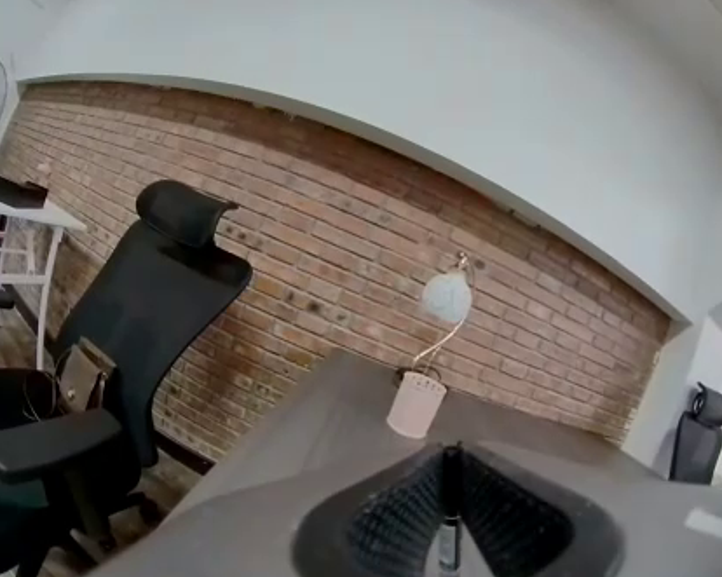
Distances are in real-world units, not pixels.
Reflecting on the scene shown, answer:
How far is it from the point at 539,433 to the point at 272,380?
0.905 m

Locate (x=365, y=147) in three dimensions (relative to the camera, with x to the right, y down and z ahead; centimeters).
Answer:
(-0.3, -49.2, 89.2)

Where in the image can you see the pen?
[450,548]

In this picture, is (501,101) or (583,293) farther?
(583,293)

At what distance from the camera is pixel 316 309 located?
0.889m

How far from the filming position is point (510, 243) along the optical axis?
82.1cm

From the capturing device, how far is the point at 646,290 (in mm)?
649

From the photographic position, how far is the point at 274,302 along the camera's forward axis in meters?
0.907

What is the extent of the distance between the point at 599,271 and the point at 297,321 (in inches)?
45.81

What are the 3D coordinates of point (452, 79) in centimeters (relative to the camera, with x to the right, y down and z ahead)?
(25.4, -70.9, 73.0)

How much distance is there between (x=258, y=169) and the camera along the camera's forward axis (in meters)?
0.935

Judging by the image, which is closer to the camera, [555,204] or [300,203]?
[555,204]

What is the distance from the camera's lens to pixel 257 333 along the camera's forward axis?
91.1 cm

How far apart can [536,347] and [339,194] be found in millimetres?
890

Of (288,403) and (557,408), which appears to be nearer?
(288,403)

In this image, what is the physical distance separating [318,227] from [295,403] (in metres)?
0.611

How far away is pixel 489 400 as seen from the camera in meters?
0.807

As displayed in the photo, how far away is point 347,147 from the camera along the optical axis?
0.899m
